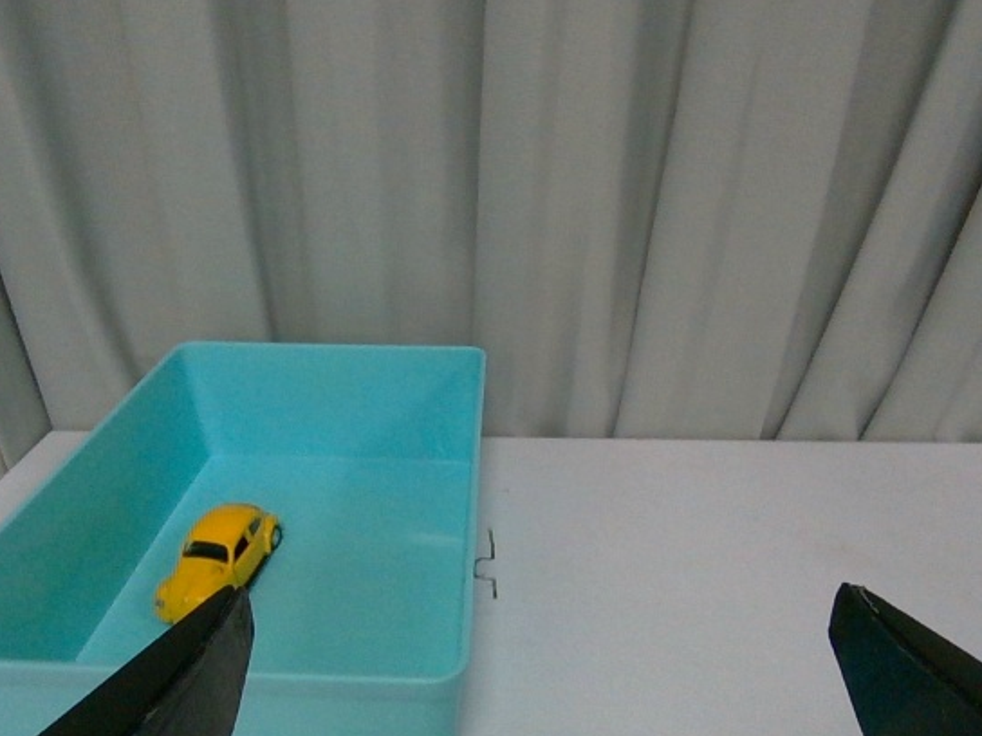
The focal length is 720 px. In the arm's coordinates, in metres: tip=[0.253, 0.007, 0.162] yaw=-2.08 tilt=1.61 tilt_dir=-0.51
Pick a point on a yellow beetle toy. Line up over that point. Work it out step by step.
Yellow beetle toy: pixel (217, 558)
Spot straight below the gripper: below the picture
Offset right in the picture ≈ -0.148 m
Offset up in the picture ≈ 0.260 m
Picture right, in the arm's axes = (cos(yaw), sin(yaw)) = (cos(-2.08), sin(-2.08)) = (-0.487, -0.873)
Picture up, in the arm's axes = (-sin(yaw), cos(yaw)) = (0.873, -0.487)
Move = offset right × picture right + offset up × picture up = -0.148 × (-0.487, -0.873) + 0.260 × (0.873, -0.487) = (0.299, 0.003) m
Target = tip + move = (0.253, 0.007) + (0.299, 0.003) = (0.552, 0.010) m
Length of the move = √(0.299² + 0.003²) = 0.299 m
Lined up before the move (within 0.02 m)? 0.299 ≥ 0.02, so no
